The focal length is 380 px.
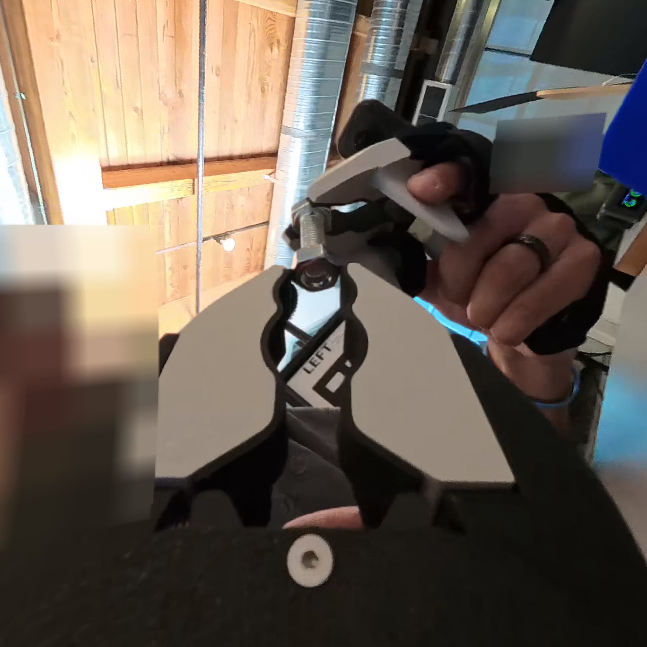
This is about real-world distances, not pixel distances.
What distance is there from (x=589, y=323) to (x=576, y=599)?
0.177 metres

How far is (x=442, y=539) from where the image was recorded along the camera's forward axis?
0.054 m

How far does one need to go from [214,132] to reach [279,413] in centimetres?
339.5

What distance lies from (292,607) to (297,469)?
370 mm

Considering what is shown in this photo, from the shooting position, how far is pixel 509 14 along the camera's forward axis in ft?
13.283

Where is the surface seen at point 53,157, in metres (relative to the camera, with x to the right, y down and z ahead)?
(-1.300, -0.803, 1.747)

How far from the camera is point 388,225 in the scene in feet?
0.702

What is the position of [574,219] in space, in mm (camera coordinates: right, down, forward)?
(132, -56, 201)

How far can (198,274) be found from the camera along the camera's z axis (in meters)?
3.048

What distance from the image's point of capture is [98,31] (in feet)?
6.702

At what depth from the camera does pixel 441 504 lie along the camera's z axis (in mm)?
65

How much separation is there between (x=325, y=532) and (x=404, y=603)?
1.2 cm

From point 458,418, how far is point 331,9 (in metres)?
3.184

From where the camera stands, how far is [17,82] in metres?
1.634

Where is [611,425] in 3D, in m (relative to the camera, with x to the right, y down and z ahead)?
(0.221, 0.077, 0.305)

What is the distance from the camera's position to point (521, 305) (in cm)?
18.7

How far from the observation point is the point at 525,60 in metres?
4.097
